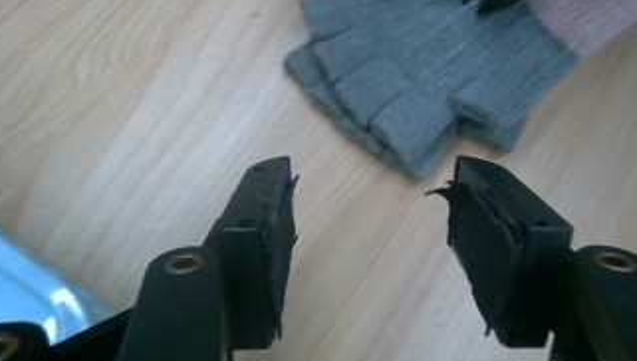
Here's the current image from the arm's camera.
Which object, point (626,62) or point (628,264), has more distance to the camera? Point (626,62).
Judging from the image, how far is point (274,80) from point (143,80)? 6.3 centimeters.
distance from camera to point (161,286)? 7.1 centimeters.
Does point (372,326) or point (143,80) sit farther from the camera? Point (143,80).
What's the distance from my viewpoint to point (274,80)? 22.0 centimeters.
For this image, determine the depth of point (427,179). 20.2 centimeters.
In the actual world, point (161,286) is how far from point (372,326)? 12.4 centimeters.
